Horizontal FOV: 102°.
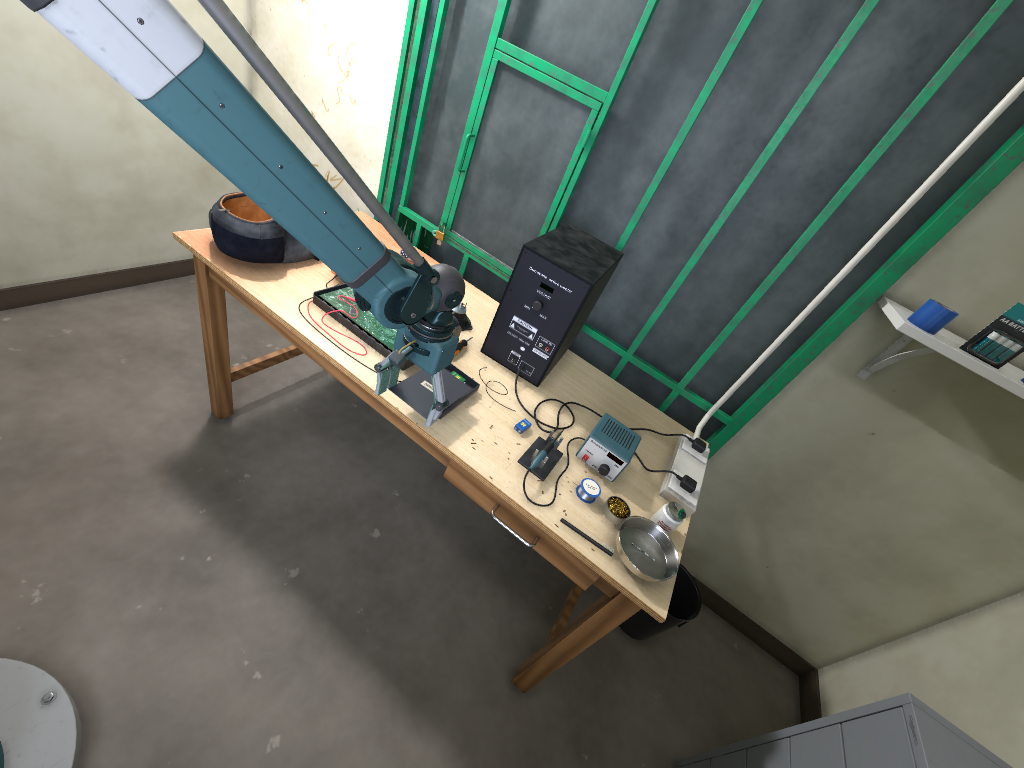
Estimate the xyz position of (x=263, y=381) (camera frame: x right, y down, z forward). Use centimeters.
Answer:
(-111.4, -1.1, 186.8)

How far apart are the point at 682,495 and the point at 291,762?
120.3cm

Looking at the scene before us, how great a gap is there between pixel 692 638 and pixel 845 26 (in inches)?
79.15

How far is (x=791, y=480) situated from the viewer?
145.0 cm

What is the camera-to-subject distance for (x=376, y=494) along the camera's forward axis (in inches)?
65.61

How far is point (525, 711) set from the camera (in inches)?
51.61

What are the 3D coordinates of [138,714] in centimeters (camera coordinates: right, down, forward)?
(-91.1, 80.6, 101.6)

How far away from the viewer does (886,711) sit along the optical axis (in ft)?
2.910

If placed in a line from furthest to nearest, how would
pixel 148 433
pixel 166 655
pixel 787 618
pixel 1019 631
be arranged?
pixel 787 618 > pixel 148 433 > pixel 1019 631 > pixel 166 655

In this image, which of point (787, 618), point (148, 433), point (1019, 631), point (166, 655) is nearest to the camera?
point (166, 655)

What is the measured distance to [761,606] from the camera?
1720mm

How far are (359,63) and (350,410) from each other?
1406 millimetres

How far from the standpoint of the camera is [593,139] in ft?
4.169

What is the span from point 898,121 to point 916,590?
4.736ft

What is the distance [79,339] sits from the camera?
1.692 meters

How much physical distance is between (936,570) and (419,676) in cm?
167.6

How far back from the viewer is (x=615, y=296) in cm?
148.4

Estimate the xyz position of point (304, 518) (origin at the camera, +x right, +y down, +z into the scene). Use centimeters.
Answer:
(-74.6, 48.3, 149.7)

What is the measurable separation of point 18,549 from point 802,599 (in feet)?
8.417

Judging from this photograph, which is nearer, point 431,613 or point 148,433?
point 431,613

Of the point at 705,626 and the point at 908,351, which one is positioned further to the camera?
the point at 705,626

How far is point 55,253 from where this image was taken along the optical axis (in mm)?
1701

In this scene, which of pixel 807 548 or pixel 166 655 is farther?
pixel 807 548
